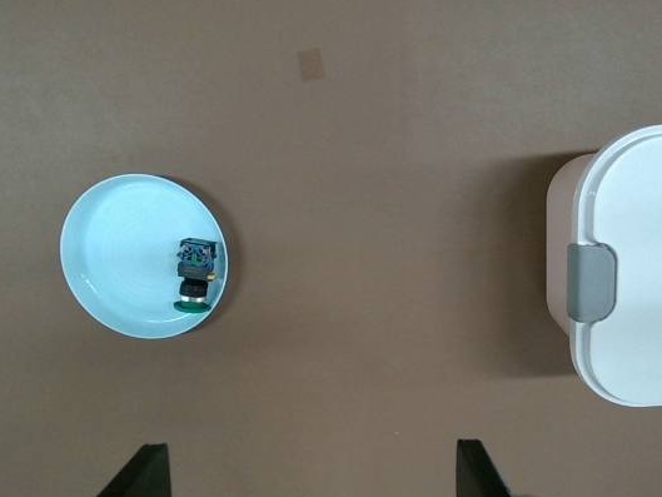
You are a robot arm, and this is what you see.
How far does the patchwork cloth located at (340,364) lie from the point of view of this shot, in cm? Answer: I can't spot any patchwork cloth.
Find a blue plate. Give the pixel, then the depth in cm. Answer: (105,274), 55.7 cm
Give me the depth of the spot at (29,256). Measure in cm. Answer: It's about 56.1 cm away.
